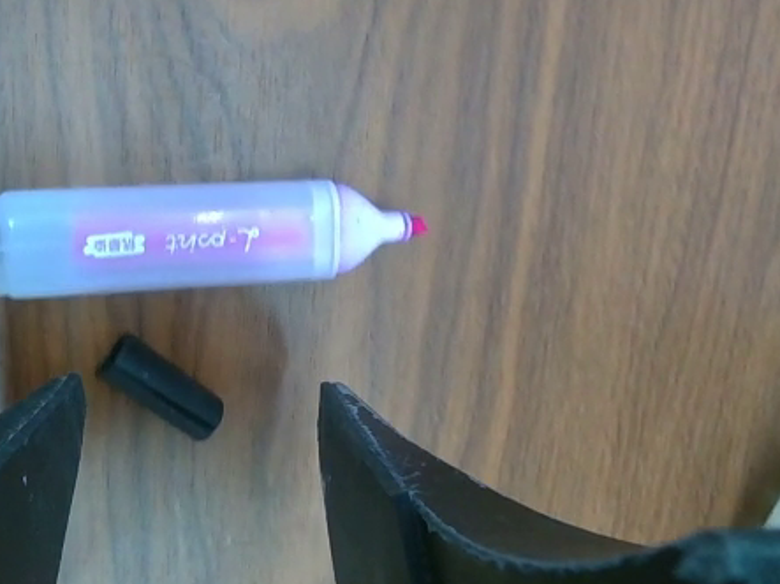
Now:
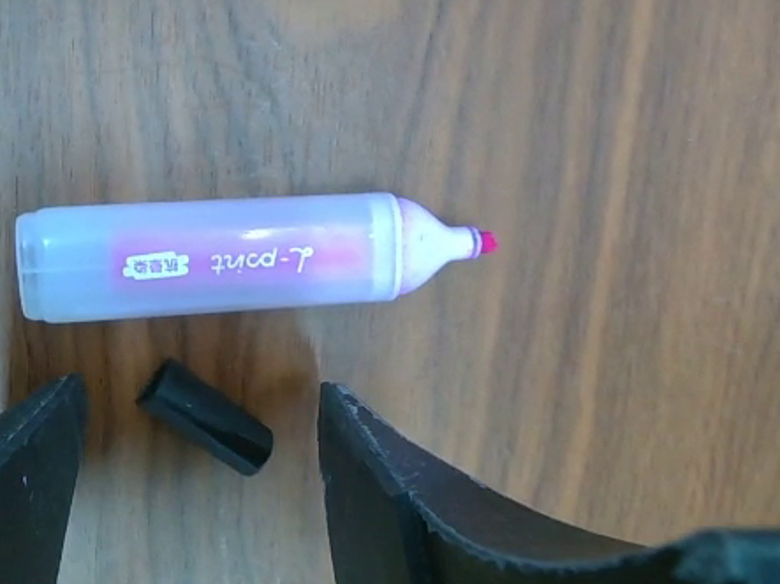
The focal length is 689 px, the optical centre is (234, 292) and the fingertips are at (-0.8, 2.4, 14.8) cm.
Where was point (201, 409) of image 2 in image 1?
[157, 379]
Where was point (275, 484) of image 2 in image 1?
[225, 448]
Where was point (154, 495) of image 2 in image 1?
[112, 459]
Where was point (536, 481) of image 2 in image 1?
[463, 445]
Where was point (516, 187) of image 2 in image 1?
[444, 175]
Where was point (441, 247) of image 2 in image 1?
[375, 229]
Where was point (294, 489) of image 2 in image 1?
[244, 453]
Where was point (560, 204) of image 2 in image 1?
[483, 192]
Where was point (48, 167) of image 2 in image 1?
[12, 153]
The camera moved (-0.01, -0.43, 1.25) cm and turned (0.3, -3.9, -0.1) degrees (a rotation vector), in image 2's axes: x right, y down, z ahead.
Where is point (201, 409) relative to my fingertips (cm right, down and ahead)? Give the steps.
Match in image 1: (157, 379)
Lens distortion: small
With the camera's turn undone = (157, 379) rotated by (-0.3, 3.9, 0.1) degrees = (204, 382)
Parallax in y = 382 - 409 = -27 px
Pixels from centre = 382 - 292 = 90 px
Depth = (focal length * move down - pixels from centre * move ahead) / parallax = (689 * (-0.43) - 90 * 1.25) / (-27) = (-296.27 - 112.5) / (-27) = -408.77 / (-27) = 15.1 cm
Right of the camera = (x - centre x) * depth / focal length = (201 - 234) * 15.1 / 689 = -0.7 cm
Down from the camera = (y - centre y) * depth / focal length = (409 - 292) * 15.1 / 689 = 2.6 cm
From the fingertips = (right, down, depth) - fingertips = (-0.7, 2.6, 15.1) - (-0.8, 2.4, 14.8) = (0.1, 0.2, 0.3) cm
If I closed now, would that point be between the fingertips? yes
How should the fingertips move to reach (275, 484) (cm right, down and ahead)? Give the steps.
Match in image 1: (225, 448)
Lens distortion: small
With the camera's turn undone = (225, 448) rotated by (-0.3, 3.9, 0.1) degrees = (272, 452)
Parallax in y = 452 - 484 = -32 px
Pixels from centre = 452 - 292 = 160 px
Depth = (focal length * move down - pixels from centre * move ahead) / parallax = (689 * (-0.43) - 160 * 1.25) / (-32) = (-296.27 - 200) / (-32) = -496.27 / (-32) = 15.5 cm
Right of the camera = (x - centre x) * depth / focal length = (275 - 234) * 15.5 / 689 = 0.9 cm
Down from the camera = (y - centre y) * depth / focal length = (484 - 292) * 15.5 / 689 = 4.3 cm
From the fingertips = (right, down, depth) - fingertips = (0.9, 4.3, 15.5) - (-0.8, 2.4, 14.8) = (1.7, 1.9, 0.7) cm
If I closed now, would that point be between the fingertips? maybe
